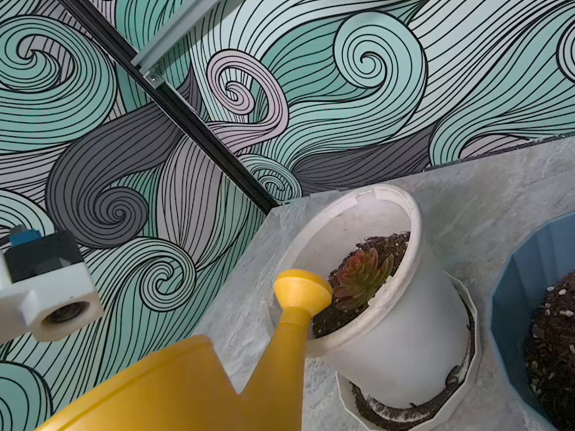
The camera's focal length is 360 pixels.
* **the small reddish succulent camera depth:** 0.337 m
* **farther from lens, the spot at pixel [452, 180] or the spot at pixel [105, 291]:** the spot at pixel [105, 291]
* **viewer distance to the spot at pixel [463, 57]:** 0.439 m
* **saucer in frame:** 1
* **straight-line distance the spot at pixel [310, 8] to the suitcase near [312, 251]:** suitcase not visible
